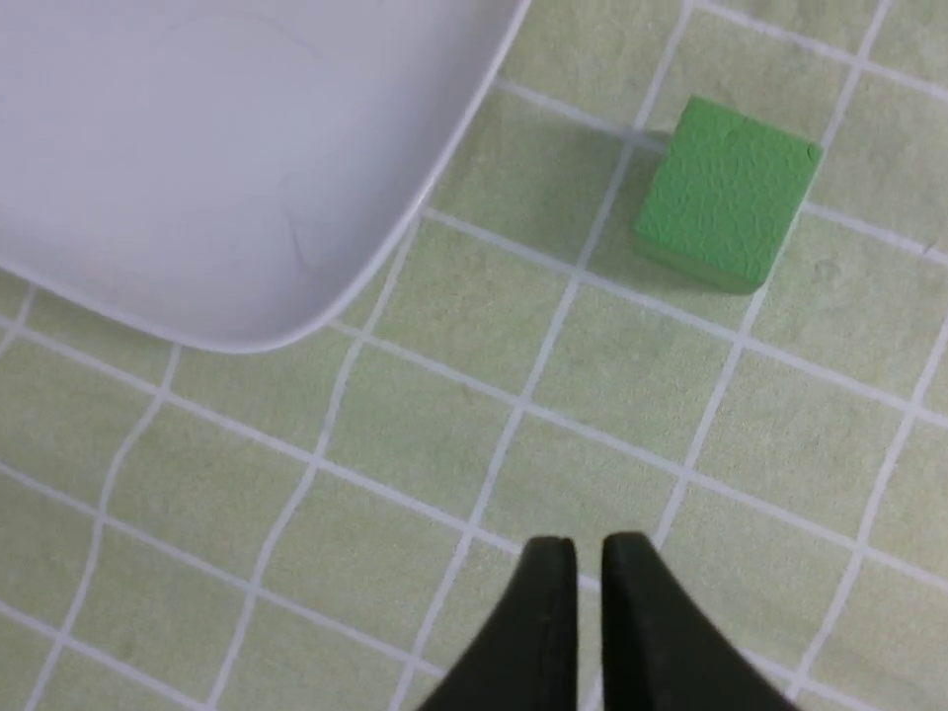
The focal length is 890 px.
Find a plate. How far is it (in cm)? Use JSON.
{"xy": [179, 154], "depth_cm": 25.8}
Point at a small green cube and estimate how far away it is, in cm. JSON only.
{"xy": [737, 169], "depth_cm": 21.3}
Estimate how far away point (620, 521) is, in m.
0.249
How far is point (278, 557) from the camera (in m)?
0.257
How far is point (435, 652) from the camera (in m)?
0.252
